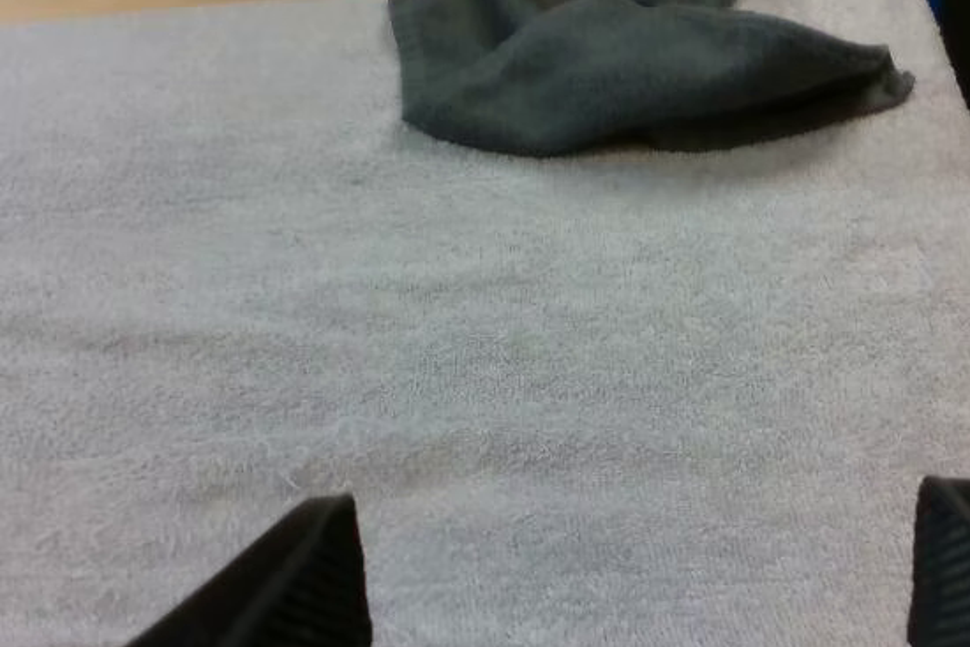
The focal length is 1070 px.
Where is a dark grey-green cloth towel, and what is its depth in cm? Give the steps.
Pixel: (526, 62)
Edges: (399, 49), (887, 49)
Size in pixels = 887 − 399 = 488 px
Physical size ≈ 26.9 cm
Distance = focal length × physical size ÷ size in pixels = 1070 × 26.9 ÷ 488 = 59.0 cm
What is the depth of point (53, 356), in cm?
47.4
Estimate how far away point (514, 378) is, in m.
0.44
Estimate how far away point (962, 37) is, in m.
1.04
